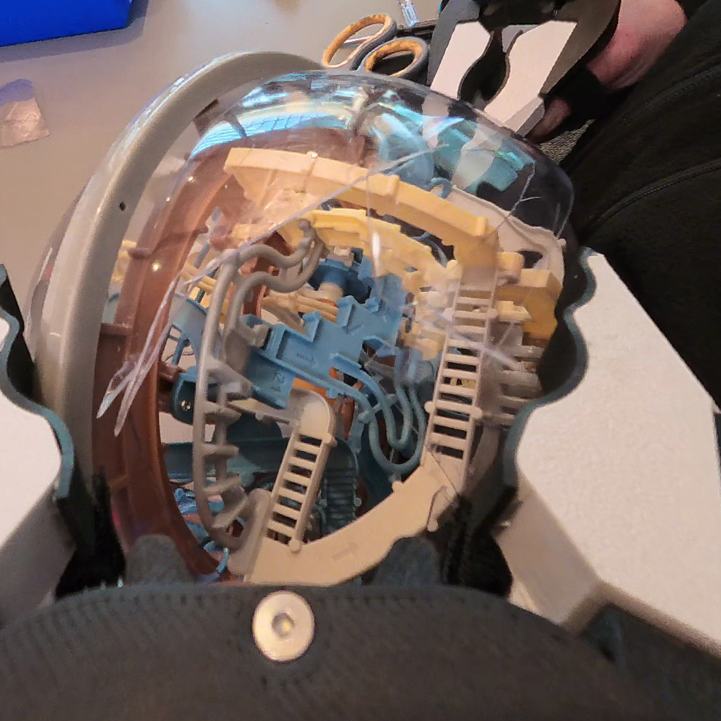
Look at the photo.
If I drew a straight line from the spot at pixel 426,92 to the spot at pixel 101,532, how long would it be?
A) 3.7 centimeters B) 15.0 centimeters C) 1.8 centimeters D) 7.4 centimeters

B) 15.0 centimeters

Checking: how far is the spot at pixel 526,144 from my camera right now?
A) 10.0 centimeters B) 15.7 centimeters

B) 15.7 centimeters

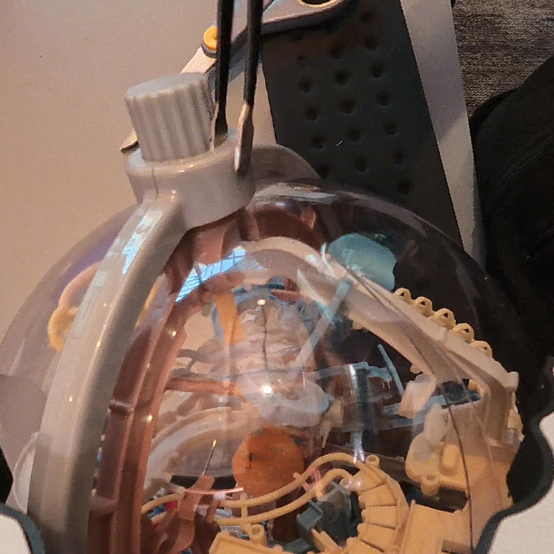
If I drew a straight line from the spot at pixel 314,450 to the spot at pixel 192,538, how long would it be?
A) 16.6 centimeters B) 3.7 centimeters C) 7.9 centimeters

B) 3.7 centimeters

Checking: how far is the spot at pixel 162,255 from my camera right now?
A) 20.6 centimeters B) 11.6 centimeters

B) 11.6 centimeters

